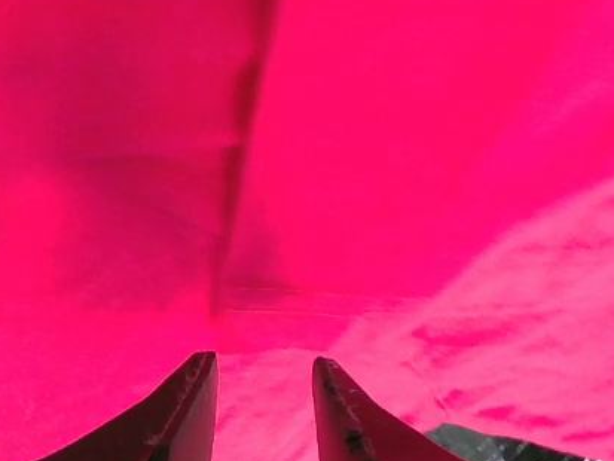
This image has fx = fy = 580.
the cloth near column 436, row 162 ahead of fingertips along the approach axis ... 0.041 metres
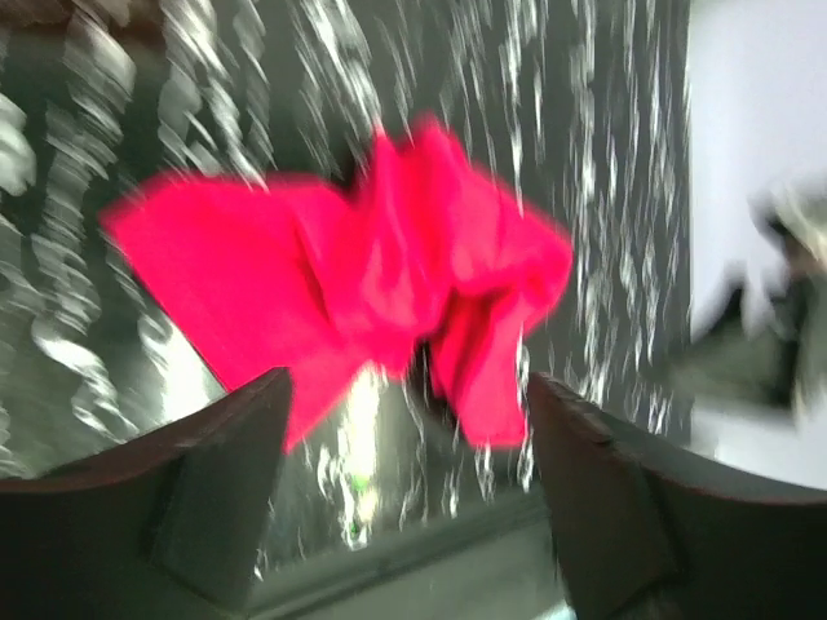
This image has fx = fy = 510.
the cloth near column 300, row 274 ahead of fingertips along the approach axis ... 0.181 metres
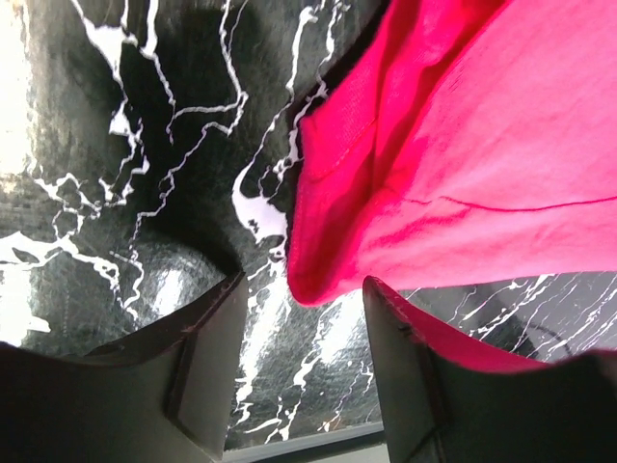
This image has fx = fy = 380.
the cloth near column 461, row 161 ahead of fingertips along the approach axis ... 0.024 metres
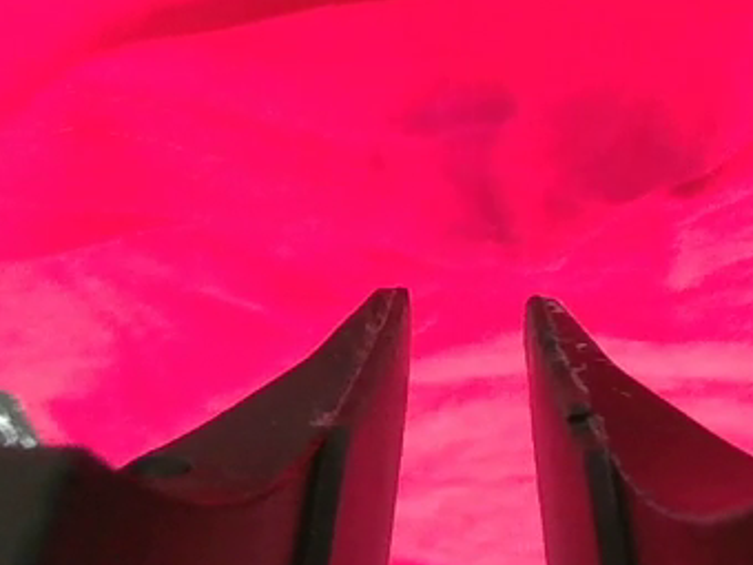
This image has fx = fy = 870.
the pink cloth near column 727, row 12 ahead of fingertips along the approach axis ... 0.022 metres
